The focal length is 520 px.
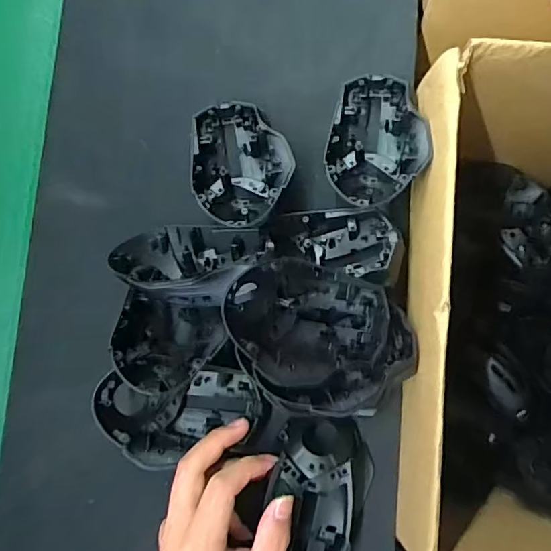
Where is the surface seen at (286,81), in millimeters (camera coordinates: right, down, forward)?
(9, -164, 443)

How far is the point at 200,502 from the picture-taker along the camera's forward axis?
1.094 ft

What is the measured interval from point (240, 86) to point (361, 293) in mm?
213

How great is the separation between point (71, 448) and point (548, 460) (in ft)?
1.396

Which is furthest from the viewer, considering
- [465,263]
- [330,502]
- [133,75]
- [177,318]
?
[465,263]

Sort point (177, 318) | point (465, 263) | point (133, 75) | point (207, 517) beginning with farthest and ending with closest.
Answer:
point (465, 263) > point (133, 75) > point (177, 318) > point (207, 517)

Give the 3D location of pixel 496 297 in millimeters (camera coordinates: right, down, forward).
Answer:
(257, 25, 609)

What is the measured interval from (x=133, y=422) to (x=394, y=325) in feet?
0.651

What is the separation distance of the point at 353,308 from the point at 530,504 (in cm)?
31.5

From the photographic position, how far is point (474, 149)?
562mm

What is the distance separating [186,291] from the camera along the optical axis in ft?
1.164

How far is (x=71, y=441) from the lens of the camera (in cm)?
40.2

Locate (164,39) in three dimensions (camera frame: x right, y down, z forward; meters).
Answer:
(-0.096, -0.203, 0.451)

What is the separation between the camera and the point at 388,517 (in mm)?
392

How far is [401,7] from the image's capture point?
1.453ft

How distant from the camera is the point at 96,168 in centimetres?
42.5

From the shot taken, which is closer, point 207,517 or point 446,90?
point 207,517

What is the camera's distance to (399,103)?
0.413m

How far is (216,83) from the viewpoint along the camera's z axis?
447 mm

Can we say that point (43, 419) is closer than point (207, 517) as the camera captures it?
No

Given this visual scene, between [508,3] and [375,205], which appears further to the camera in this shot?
[508,3]

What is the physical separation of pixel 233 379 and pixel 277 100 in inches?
9.12

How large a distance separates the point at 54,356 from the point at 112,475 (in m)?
0.102
